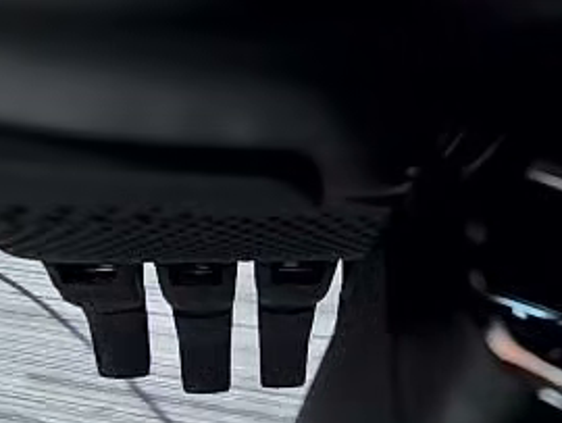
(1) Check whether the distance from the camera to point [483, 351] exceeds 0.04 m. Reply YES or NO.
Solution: YES
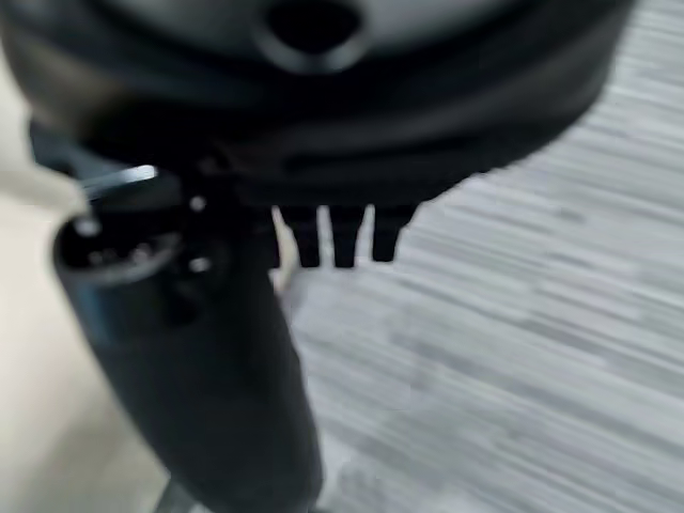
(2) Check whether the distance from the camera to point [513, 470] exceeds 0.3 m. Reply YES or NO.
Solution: YES
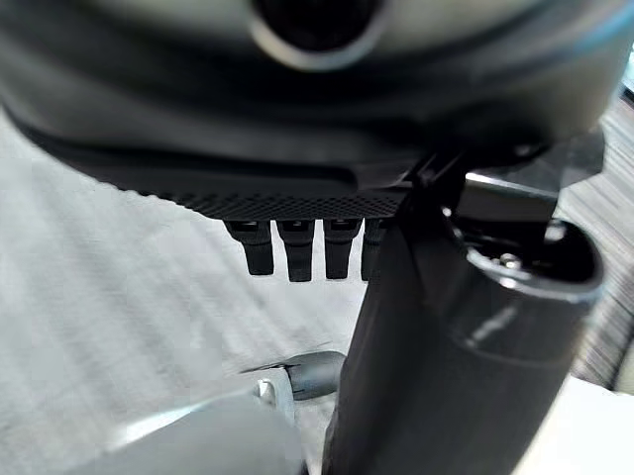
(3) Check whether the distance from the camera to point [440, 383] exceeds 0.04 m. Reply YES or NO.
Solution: YES
